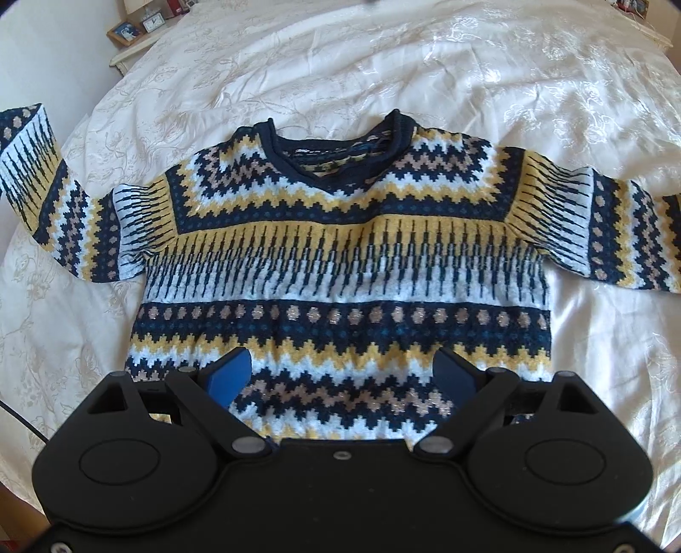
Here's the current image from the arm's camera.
Next, the distance between the point at (x=176, y=116) and the point at (x=272, y=164). Give it in millimeters. 260
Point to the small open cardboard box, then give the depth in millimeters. no small open cardboard box visible
The point at (x=434, y=232) or the point at (x=292, y=151), farther from camera? point at (x=292, y=151)
